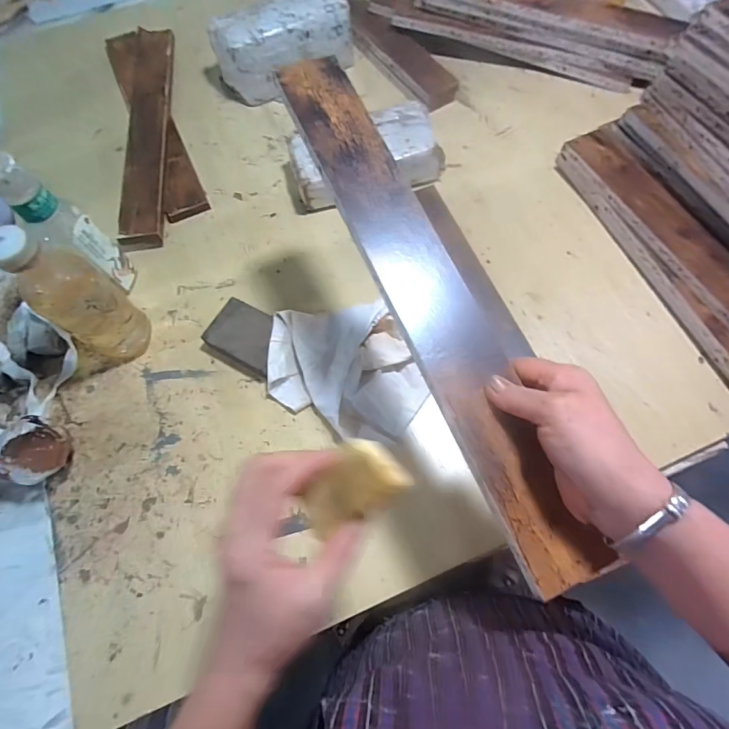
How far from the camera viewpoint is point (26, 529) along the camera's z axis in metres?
0.491

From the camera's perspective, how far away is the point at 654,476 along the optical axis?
0.242 m

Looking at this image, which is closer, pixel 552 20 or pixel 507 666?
pixel 507 666

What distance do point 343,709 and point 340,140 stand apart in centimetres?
40.4

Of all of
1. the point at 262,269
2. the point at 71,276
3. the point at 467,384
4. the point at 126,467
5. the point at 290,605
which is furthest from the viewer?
the point at 262,269

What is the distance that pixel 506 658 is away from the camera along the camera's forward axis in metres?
0.267

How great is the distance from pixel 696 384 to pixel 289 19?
2.532 feet

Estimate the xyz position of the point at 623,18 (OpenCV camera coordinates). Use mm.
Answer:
(405, -541, 671)

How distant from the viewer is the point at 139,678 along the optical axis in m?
0.423

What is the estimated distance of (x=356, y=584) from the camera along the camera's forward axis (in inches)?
17.35

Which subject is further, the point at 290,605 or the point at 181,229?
the point at 181,229

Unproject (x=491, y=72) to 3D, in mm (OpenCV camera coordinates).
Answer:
(221, -509, 747)

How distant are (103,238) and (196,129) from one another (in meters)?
0.311

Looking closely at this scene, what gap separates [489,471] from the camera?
0.293 metres

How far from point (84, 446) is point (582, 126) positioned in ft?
2.811

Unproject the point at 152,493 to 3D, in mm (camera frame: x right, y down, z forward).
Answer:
(-242, 148, 490)

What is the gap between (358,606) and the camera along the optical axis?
1.423 ft

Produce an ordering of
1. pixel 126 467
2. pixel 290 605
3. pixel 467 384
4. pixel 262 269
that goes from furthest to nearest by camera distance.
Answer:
1. pixel 262 269
2. pixel 126 467
3. pixel 467 384
4. pixel 290 605

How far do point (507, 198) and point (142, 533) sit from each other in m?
0.650

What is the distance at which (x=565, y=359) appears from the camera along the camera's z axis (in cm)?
53.8

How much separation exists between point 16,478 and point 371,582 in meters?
0.396

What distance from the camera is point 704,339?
1.686ft

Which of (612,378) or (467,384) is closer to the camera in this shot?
(467,384)
